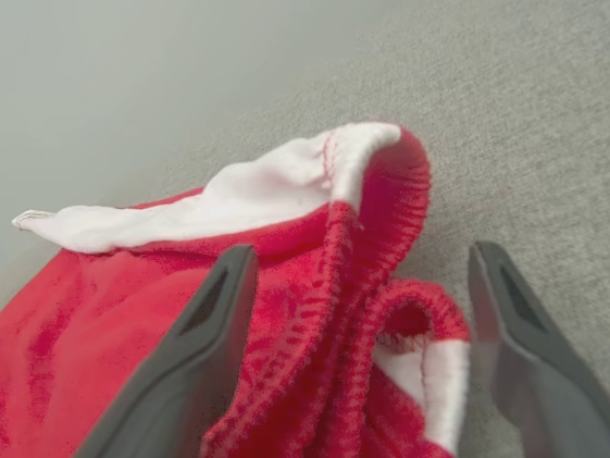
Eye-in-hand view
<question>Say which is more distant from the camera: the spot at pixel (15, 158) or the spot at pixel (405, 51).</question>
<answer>spot at pixel (15, 158)</answer>
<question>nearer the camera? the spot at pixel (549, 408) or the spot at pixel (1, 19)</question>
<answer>spot at pixel (549, 408)</answer>
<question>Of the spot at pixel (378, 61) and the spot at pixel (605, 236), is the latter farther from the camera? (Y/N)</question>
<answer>N</answer>
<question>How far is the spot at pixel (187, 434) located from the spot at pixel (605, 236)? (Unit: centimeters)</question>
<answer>8.4</answer>
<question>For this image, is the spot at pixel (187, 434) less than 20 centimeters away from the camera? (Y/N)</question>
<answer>Y</answer>
